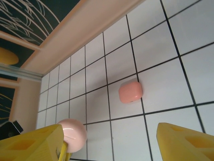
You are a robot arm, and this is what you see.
1. how to center the jaws on the held case @ x=72, y=134? left or right, up or down, how much
A: 4.8 cm to the left, 6.7 cm down B: 4.8 cm to the left, 6.7 cm up C: 4.8 cm to the right, 6.7 cm up D: 4.8 cm to the right, 6.7 cm down
A
2. Is the held case @ x=72, y=134 beyond where the jaws end up after a 10 cm advance along their pointing direction?
A: No B: Yes
A
3. How far sideways must you move the gripper to be aligned with the coral case @ x=130, y=92?
A: 5.1 cm to the left B: 5.1 cm to the right
B
4. Along the tool's pointing axis, how far past the tip is the coral case @ x=130, y=92?
A: 19.4 cm B: 37.9 cm
A
